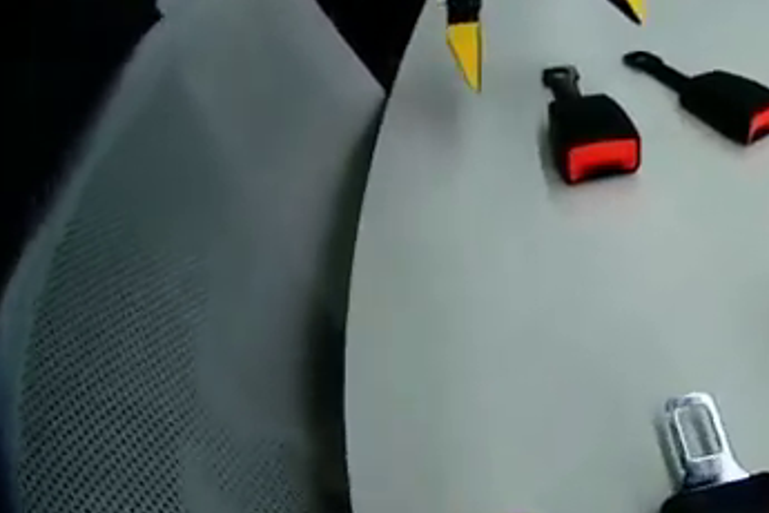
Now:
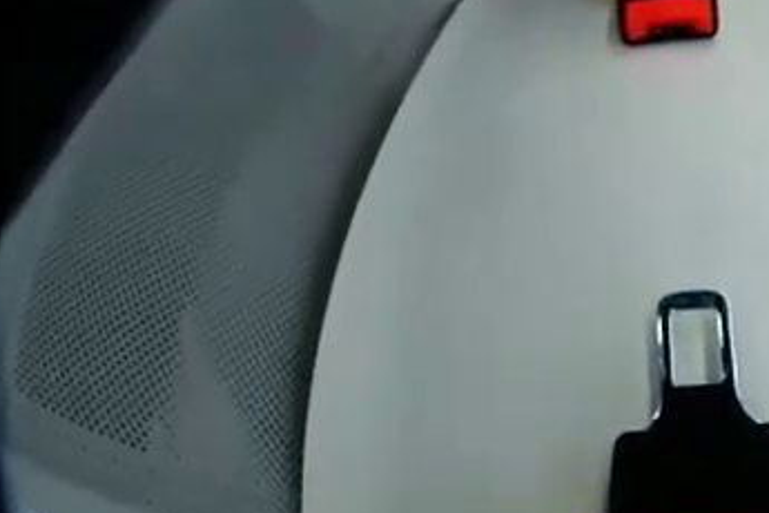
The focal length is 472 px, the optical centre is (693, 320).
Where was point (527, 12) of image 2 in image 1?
[453, 142]
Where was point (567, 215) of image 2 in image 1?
[555, 344]
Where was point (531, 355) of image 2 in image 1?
[561, 460]
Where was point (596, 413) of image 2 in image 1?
[626, 492]
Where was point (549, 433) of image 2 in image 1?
out of view
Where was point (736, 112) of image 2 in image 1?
[664, 242]
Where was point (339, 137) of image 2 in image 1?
[296, 271]
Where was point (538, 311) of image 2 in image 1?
[555, 424]
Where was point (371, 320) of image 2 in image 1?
[394, 452]
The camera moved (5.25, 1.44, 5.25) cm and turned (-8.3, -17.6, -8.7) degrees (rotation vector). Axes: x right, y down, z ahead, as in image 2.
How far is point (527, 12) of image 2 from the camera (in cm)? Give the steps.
In image 1: (453, 142)
Lens distortion: too large to triangulate
Depth by eye ≈ 24.4 cm
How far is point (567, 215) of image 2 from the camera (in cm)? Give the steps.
In image 1: (555, 344)
Lens distortion: small
With the camera's turn undone = (555, 344) rotated by (8.3, 17.6, 8.7) degrees = (706, 266)
Shift in x = 706 - 567 = 139 px
Pixels from centre = 706 - 693 = 13 px
Depth = (focal length × move right - pixels from centre × move ahead) / shift = (472 × 5.25 - 13 × 5.25) / 139 = (2478 - 68.25) / 139 = 2409.75 / 139 = 17.3 cm
